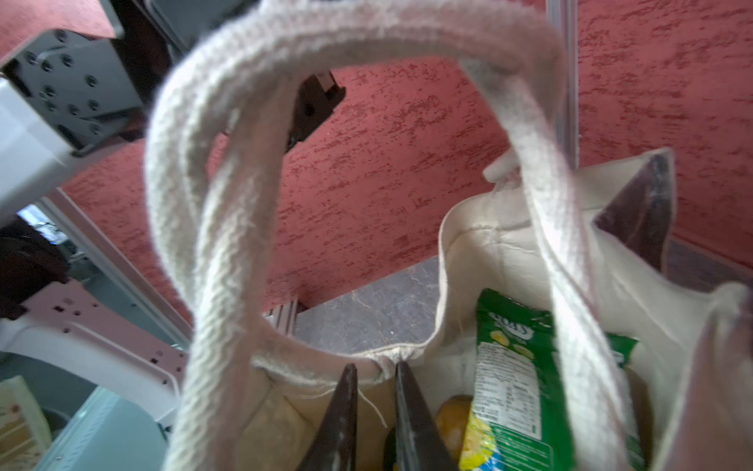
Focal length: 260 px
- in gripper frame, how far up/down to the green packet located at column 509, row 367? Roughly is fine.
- It's 10 cm down in the gripper's frame.
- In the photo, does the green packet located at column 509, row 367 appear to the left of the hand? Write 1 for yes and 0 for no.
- 0
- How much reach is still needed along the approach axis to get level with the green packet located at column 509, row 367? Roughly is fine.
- Around 8 cm to go.
